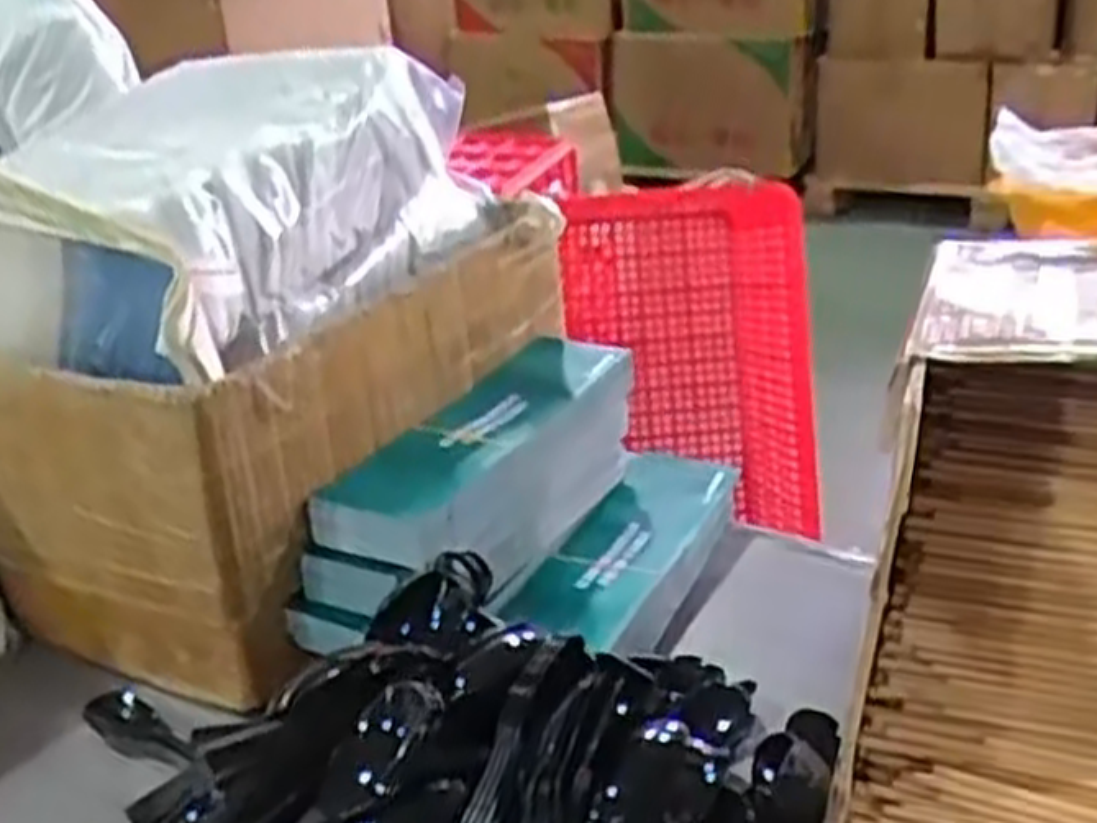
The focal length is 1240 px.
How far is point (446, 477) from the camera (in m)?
0.806
